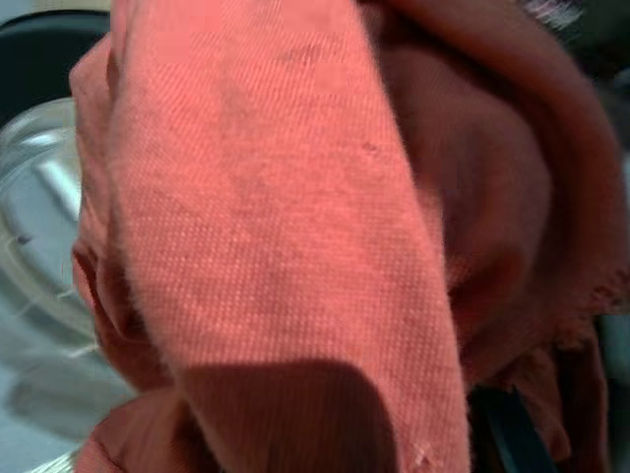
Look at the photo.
1. Is the spot at pixel x=52, y=84 at less than 40 centimetres from the camera?
Options: Yes | No
Yes
2. Is the spot at pixel x=57, y=181 at less than 24 centimetres from the camera?
Options: Yes | No
No
3. Is the spot at pixel x=31, y=407 at less than 30 centimetres from the camera?
Options: No | Yes
No
4. Is the spot at pixel x=47, y=205 at less than 10 centimetres from the camera?
Options: No | Yes
No
5. Is the spot at pixel x=33, y=52 at less than 20 centimetres from the camera?
Options: No | Yes
No
